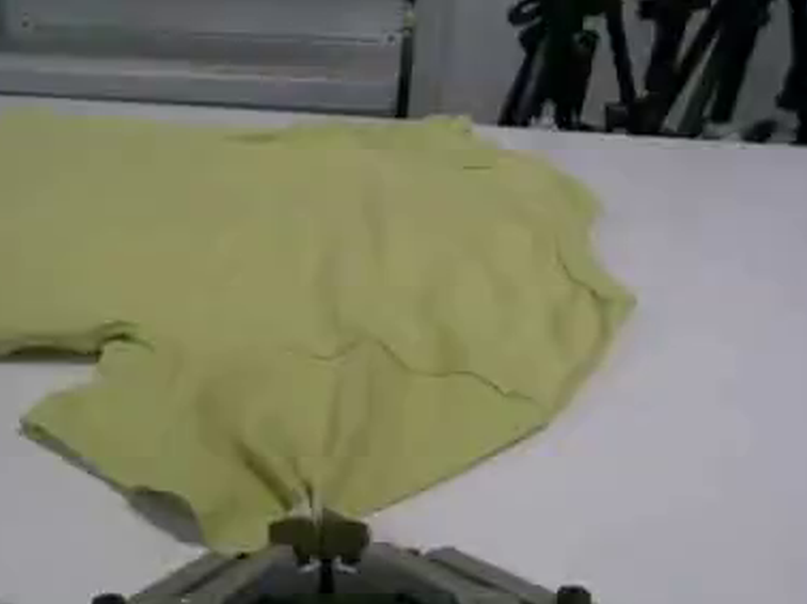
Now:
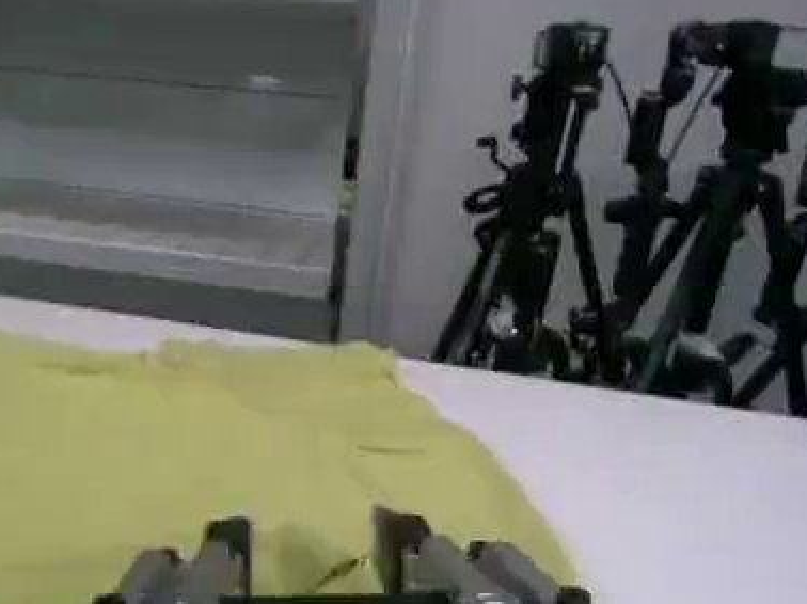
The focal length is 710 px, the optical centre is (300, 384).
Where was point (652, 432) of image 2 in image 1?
[655, 156]
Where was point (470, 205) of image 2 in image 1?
[514, 17]
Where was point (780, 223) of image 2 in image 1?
[805, 8]
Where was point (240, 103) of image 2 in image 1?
out of view
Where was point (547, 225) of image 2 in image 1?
[586, 24]
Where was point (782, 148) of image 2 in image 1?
out of view
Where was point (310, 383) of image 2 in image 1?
[409, 140]
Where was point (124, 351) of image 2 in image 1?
[271, 130]
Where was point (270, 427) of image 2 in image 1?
[390, 163]
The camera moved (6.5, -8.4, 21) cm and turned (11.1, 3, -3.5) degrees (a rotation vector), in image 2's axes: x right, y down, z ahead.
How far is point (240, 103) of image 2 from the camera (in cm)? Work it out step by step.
Match in image 1: out of view, so can't triangulate
Estimated depth ≈ 123.3 cm
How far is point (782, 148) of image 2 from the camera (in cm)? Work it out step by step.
Match in image 1: out of view, so can't triangulate
Estimated depth ≈ 92.5 cm
